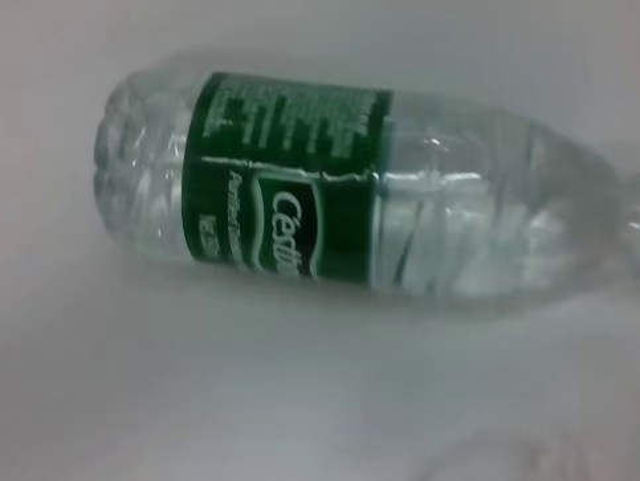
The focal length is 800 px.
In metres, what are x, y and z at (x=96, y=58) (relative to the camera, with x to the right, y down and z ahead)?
(-0.084, -0.068, 0.309)

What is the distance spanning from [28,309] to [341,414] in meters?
0.112

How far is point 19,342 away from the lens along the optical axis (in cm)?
27.6

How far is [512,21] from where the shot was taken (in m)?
0.292

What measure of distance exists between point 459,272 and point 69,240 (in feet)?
0.454

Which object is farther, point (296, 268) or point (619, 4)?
point (619, 4)

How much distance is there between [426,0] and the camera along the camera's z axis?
0.982 feet

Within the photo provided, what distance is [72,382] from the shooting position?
0.269 metres

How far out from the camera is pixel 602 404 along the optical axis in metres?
0.244

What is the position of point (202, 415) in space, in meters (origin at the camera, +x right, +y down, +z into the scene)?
(-0.037, 0.056, 0.260)

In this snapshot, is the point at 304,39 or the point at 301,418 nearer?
the point at 301,418

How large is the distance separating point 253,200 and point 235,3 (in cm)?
11.7

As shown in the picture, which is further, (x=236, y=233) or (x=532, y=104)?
(x=532, y=104)

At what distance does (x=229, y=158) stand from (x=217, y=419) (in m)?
0.087

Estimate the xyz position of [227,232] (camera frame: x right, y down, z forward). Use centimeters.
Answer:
(-2.6, -0.2, 23.0)

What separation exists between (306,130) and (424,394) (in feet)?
0.302

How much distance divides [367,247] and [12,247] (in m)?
0.135

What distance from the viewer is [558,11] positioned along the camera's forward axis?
0.291m

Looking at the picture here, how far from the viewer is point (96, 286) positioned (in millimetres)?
279

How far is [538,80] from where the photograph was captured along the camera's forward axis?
0.928ft

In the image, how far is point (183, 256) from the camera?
0.243 metres
